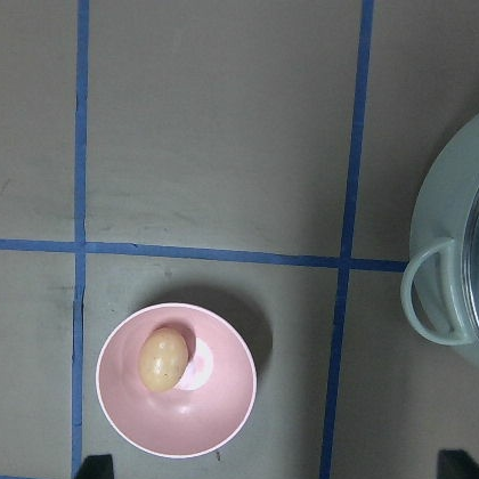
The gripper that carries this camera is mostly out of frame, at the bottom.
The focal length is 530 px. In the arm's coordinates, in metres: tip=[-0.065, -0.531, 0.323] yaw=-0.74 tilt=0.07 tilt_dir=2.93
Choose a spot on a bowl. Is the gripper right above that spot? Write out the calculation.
Bowl: at (203, 421)
Spot straight below the gripper: (264, 289)
Error right in the image ≈ -0.055 m
Error up in the image ≈ -0.115 m
Image right, in the arm's axes = (cos(yaw), sin(yaw)) = (cos(-0.74), sin(-0.74)) = (0.738, -0.674)
Image up, in the arm's axes = (-sin(yaw), cos(yaw)) = (0.674, 0.738)
Move = error right × image right + error up × image up = -0.055 × (0.738, -0.674) + (-0.115) × (0.674, 0.738) = (-0.118, -0.048) m
New position = tip + move = (-0.065, -0.531) + (-0.118, -0.048) = (-0.183, -0.579) m
Length of the move = √((-0.118)² + (-0.048)²) = 0.127 m
Lined up (within 0.02 m)? 0.127 ≥ 0.02, so no
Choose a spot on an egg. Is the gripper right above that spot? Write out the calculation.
Egg: at (162, 358)
Spot straight below the gripper: (264, 289)
Error right in the image ≈ -0.088 m
Error up in the image ≈ -0.055 m
Image right, in the arm's axes = (cos(yaw), sin(yaw)) = (cos(-0.74), sin(-0.74)) = (0.738, -0.674)
Image up, in the arm's axes = (-sin(yaw), cos(yaw)) = (0.674, 0.738)
Move = error right × image right + error up × image up = -0.088 × (0.738, -0.674) + (-0.055) × (0.674, 0.738) = (-0.102, 0.019) m
New position = tip + move = (-0.065, -0.531) + (-0.102, 0.019) = (-0.167, -0.512) m
Length of the move = √((-0.102)² + 0.019²) = 0.104 m
Lined up (within 0.02 m)? 0.104 ≥ 0.02, so no
